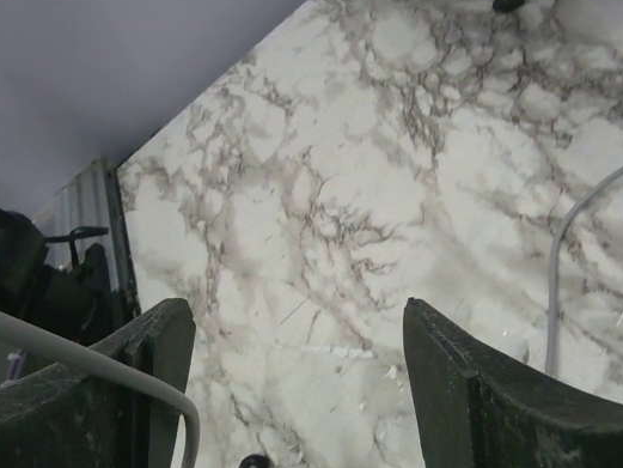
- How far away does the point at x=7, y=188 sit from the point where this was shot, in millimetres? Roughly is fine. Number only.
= 711
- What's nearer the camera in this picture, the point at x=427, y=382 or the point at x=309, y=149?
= point at x=427, y=382
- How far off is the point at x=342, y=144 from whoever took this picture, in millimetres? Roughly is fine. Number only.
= 458
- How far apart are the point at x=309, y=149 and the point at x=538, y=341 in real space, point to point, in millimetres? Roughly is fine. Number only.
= 276
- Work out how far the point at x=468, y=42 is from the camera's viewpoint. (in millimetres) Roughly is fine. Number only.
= 440
